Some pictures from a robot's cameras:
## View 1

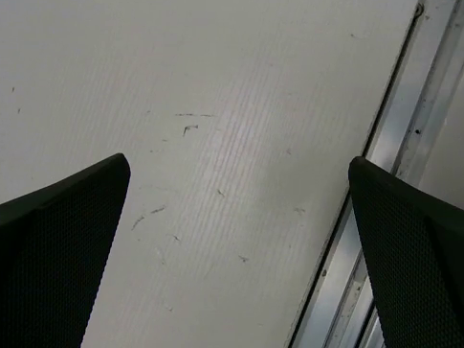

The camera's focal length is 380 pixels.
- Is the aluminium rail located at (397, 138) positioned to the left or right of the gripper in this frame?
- Right.
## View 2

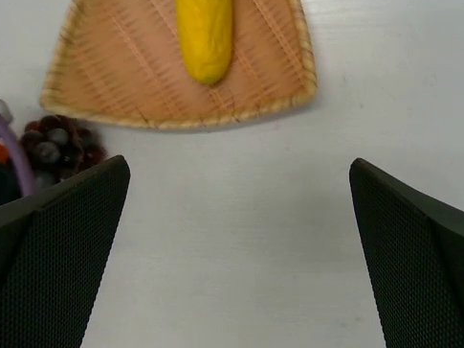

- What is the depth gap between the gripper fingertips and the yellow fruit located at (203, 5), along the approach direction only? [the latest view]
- 6.8 inches.
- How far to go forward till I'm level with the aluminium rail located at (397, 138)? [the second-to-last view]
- 2.7 inches.
